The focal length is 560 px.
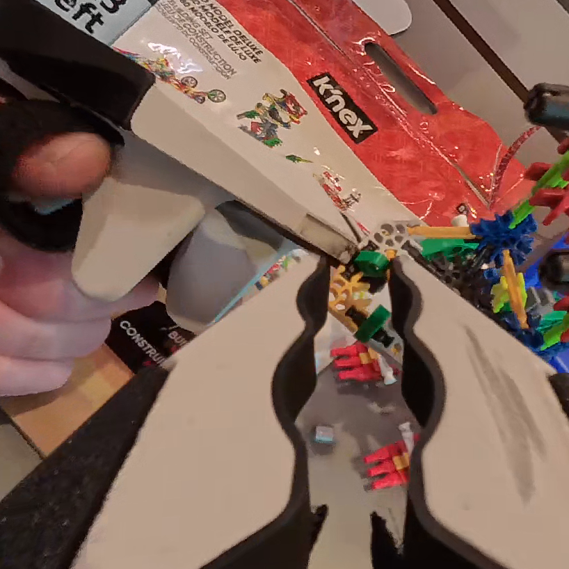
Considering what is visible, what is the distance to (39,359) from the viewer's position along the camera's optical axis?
210 millimetres

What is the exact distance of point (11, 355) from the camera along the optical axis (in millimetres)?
203

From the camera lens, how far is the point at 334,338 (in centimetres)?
29.2

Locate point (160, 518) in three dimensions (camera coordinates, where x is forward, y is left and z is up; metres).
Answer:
(0.071, 0.015, -0.030)

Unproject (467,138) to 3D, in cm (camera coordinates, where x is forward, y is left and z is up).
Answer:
(40.3, -13.7, 10.5)

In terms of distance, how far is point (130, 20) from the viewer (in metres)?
0.239

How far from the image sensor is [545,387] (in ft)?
0.279

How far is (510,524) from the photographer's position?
0.065 meters

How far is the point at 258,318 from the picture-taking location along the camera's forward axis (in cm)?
11.0

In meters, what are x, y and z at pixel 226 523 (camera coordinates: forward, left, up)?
(0.069, 0.007, -0.030)

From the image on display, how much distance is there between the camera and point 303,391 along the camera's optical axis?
0.334ft

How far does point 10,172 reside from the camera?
15.9 cm
